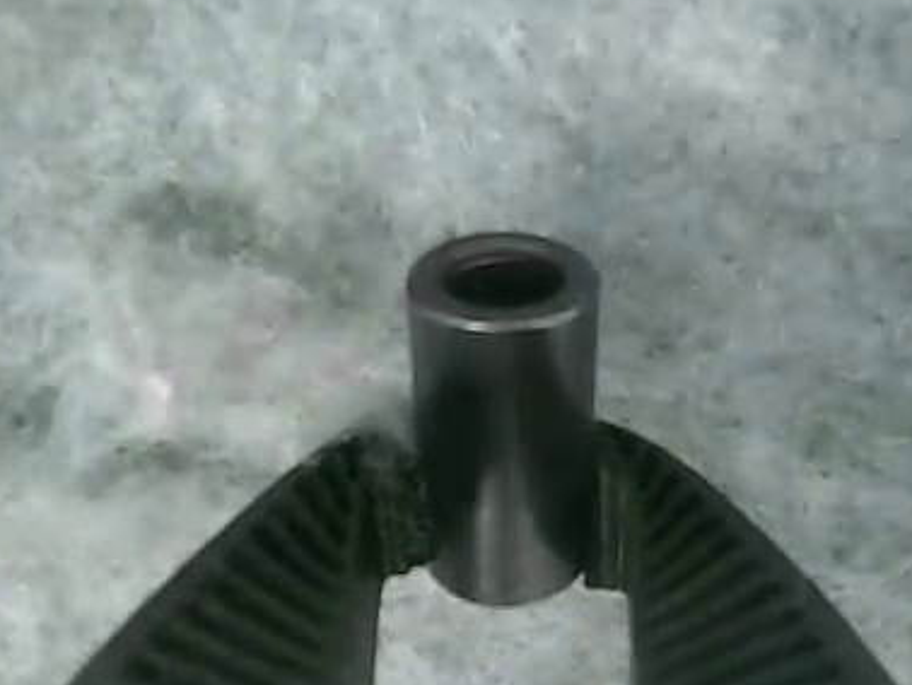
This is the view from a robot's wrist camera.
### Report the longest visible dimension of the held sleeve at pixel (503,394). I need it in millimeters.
40 millimetres or so.

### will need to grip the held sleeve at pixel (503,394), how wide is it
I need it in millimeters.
I'd put it at 18 millimetres.

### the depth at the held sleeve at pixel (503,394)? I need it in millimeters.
It's 104 millimetres away.

